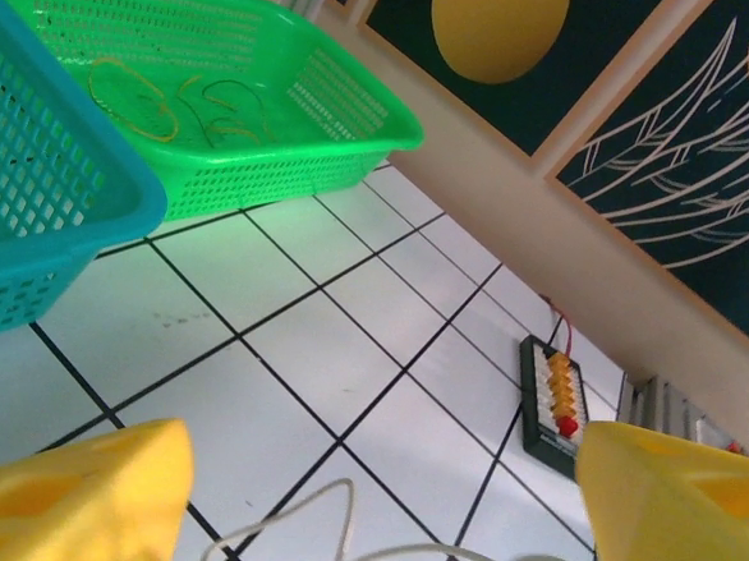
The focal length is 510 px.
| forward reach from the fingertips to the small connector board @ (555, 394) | 30.1 cm |
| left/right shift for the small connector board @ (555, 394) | 16.5 cm to the right |
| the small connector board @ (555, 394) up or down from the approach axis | down |
